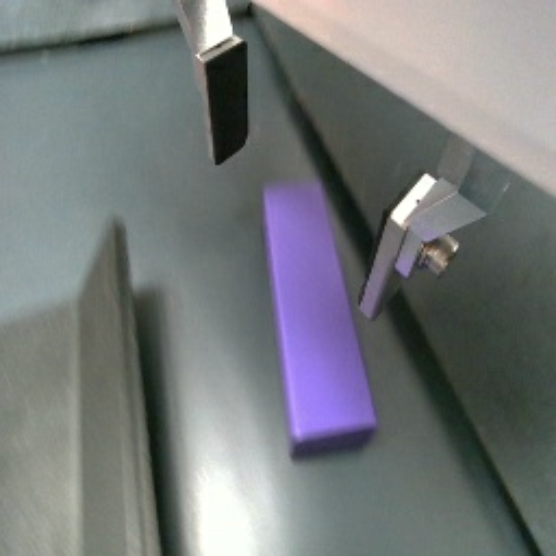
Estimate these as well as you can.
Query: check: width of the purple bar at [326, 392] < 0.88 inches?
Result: No
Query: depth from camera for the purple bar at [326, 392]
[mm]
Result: The distance between the lens and the purple bar at [326, 392] is 130 millimetres.
